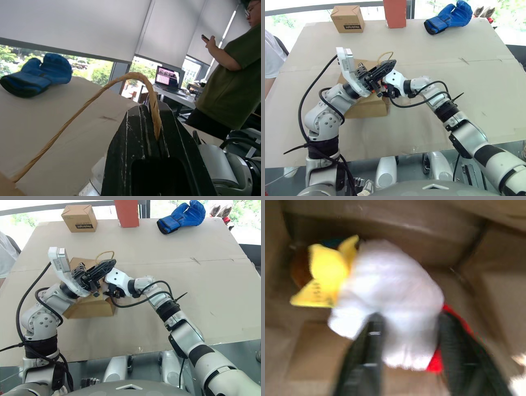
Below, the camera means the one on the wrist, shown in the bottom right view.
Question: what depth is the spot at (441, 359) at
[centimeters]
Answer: 9.5 cm

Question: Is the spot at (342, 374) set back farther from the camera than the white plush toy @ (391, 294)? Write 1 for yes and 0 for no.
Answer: 0

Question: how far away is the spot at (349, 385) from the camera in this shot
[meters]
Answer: 0.058 m

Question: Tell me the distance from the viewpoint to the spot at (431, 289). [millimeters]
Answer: 101 mm

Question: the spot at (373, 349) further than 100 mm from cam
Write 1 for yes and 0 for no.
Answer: 0

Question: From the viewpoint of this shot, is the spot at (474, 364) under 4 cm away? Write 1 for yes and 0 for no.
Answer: 0

